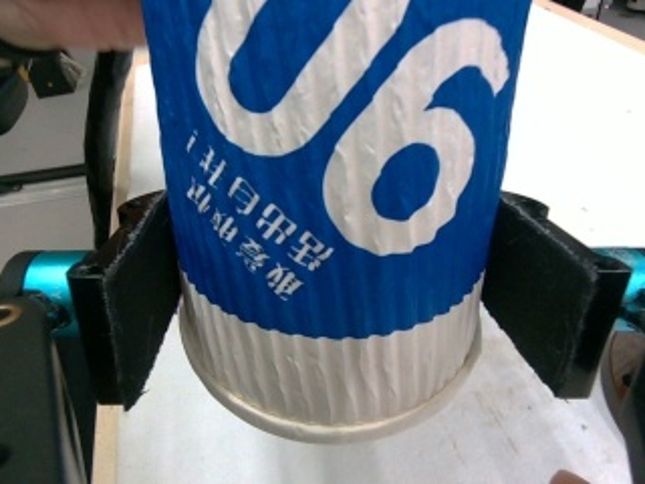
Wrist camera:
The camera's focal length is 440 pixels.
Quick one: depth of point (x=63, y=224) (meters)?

About 1.242 m.

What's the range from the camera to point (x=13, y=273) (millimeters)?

About 77 mm.

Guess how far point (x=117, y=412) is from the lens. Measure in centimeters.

About 19.6 cm.

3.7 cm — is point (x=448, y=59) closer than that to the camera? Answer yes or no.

No.

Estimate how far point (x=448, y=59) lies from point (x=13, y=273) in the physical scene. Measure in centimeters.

About 8.3 cm.

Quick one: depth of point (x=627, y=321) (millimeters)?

About 81 mm.

